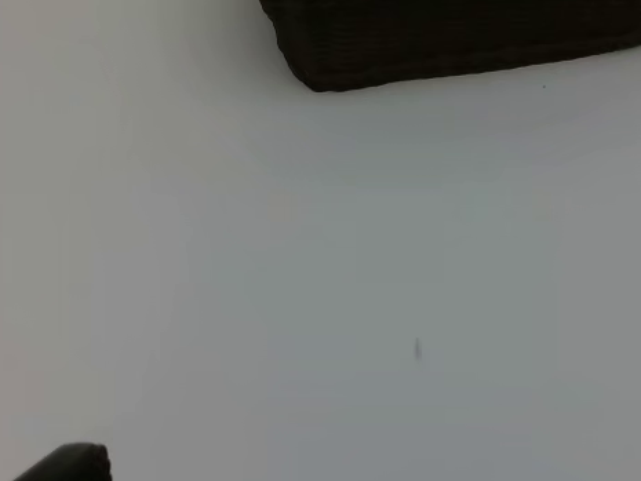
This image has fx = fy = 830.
Q: From the camera, how far is the surface at <225, 359>? (in inches) Tell me briefly.
A: Estimated at 16.8 inches.
Q: How far does the surface at <241, 400> lie from the point of view of this shot? (in inches) Tell me briefly.
A: Around 16.2 inches.
Q: please estimate depth for the surface at <204, 363>
(in inches) Tell me briefly.
A: 16.8 inches.
Q: What is the depth value of the surface at <524, 240>? (in inches) Tell me briefly.
A: 18.2 inches from the camera.
Q: Could you estimate how far the surface at <277, 375> is from the camera? (in inches) Tell me briefly.
A: 16.5 inches.
Q: Camera distance of the surface at <310, 156>? (in inches) Tell me briefly.
A: Roughly 20.1 inches.
